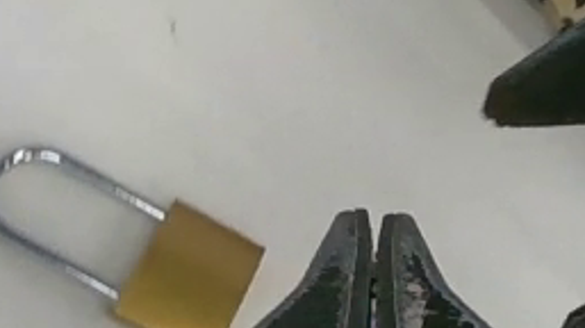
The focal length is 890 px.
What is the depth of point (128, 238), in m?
0.370
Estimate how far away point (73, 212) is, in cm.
36.4
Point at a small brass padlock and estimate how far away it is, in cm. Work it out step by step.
Location: (185, 288)
Endpoints: (89, 288), (136, 194)
Apparent span = √((136 − 89)² + (288 − 194)²) = 105 px
True span ≈ 4.5 cm
Distance = focal length × true span ÷ apparent span = 890 × 4.5 ÷ 105 = 38.1 cm
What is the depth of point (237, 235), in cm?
37.7
